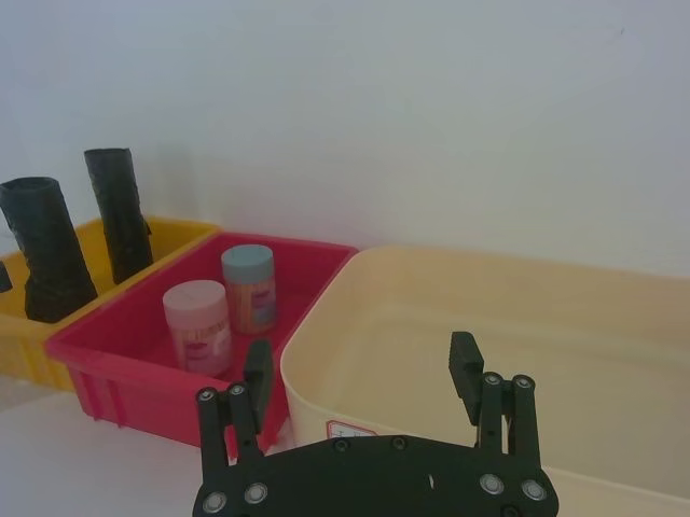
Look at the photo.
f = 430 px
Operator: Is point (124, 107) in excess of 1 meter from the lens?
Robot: nope
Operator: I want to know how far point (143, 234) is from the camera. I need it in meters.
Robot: 0.483
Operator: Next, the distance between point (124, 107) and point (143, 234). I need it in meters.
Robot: 0.158
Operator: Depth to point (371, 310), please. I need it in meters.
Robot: 0.449
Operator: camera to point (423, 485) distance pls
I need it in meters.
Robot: 0.103
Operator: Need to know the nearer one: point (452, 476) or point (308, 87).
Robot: point (452, 476)
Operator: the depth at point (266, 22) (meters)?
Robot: 0.413
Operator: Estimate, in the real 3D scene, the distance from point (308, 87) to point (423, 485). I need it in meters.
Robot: 0.400
